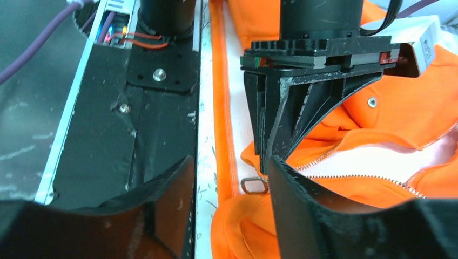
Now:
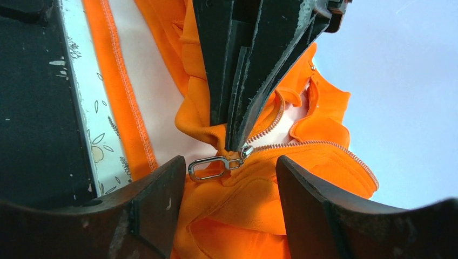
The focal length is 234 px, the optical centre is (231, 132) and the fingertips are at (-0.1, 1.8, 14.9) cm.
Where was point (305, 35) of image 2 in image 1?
[338, 92]
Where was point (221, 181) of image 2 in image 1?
[262, 195]
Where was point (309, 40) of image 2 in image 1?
[343, 94]
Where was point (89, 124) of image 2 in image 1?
[200, 150]
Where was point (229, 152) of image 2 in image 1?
[263, 175]
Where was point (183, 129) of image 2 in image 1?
[242, 155]
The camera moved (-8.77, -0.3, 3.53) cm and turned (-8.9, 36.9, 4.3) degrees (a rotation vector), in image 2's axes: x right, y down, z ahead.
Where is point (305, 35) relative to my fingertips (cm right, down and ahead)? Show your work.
Same point in image 1: (338, 92)
Lens distortion: small
With the camera's turn undone = (338, 92) rotated by (8.9, -36.9, -4.3) degrees = (176, 54)
Disparity in x = 176 − 305 = -129 px
Pixels from centre = 176 − 231 = -55 px
Depth = (focal length × move right − pixels from centre × move ahead) ÷ disparity = (234 × (-8.77) − (-55) × 3.53) ÷ (-129) = (-2052.18 − (-194.15)) ÷ (-129) = -1858.03 ÷ (-129) = 14.4 cm
Right of the camera = (x − centre x) × depth ÷ focal length = (305 − 231) × 14.4 ÷ 234 = 4.6 cm
Down from the camera = (y − centre y) × depth ÷ focal length = (35 − 132) × 14.4 ÷ 234 = -6.0 cm
From the fingertips = (right, down, depth) − fingertips = (4.6, -6.0, 14.4) − (-0.1, 1.8, 14.9) = (4.7, -7.8, -0.5) cm
Would closing now pinch that exact spot? no
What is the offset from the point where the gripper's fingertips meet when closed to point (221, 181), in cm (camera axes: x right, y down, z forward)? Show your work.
Same point in image 1: (262, 195)
Lens distortion: small
With the camera's turn undone = (262, 195) rotated by (8.9, -36.9, -4.3) degrees = (105, 165)
Disparity in x = 105 − 221 = -116 px
Pixels from centre = 105 − 231 = -126 px
Depth = (focal length × move right − pixels from centre × move ahead) ÷ disparity = (234 × (-8.77) − (-126) × 3.53) ÷ (-116) = (-2052.18 − (-444.78)) ÷ (-116) = -1607.4 ÷ (-116) = 13.9 cm
Right of the camera = (x − centre x) × depth ÷ focal length = (221 − 231) × 13.9 ÷ 234 = -0.6 cm
Down from the camera = (y − centre y) × depth ÷ focal length = (181 − 132) × 13.9 ÷ 234 = 2.9 cm
From the fingertips = (right, down, depth) − fingertips = (-0.6, 2.9, 13.9) − (-0.1, 1.8, 14.9) = (-0.5, 1.1, -1.0) cm
Would closing now pinch that exact spot? yes
